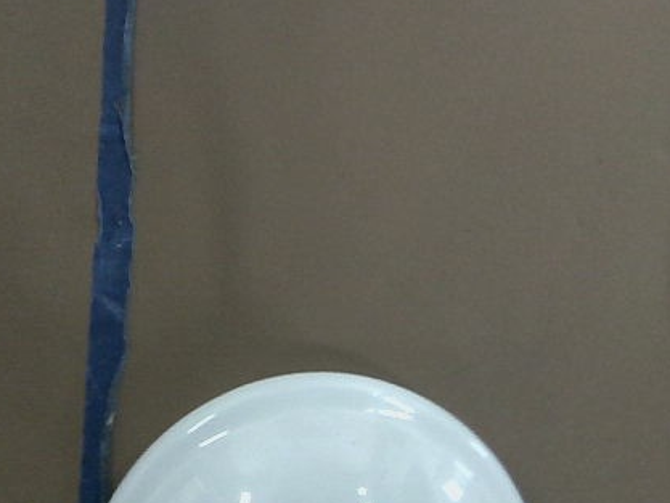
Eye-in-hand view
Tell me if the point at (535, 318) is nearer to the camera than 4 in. no
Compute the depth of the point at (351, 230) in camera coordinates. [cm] 18.9 cm
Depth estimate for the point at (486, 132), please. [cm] 19.4 cm
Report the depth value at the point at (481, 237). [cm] 19.3 cm
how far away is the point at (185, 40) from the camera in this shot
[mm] 186 mm
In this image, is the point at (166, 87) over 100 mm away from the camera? yes
